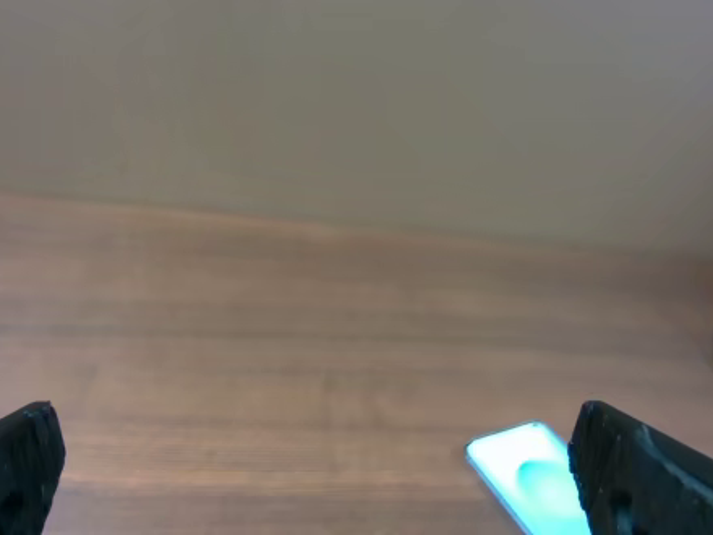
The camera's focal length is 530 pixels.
<question>What vertical correction in the tool frame aligns the tool tip with the phone?</question>
<answer>20.5 centimeters down</answer>
<question>the depth at the phone?</question>
<answer>roughly 34.4 centimeters</answer>
<question>How far to the side of the end effector does the phone lie?</question>
<answer>12.9 centimeters to the right</answer>
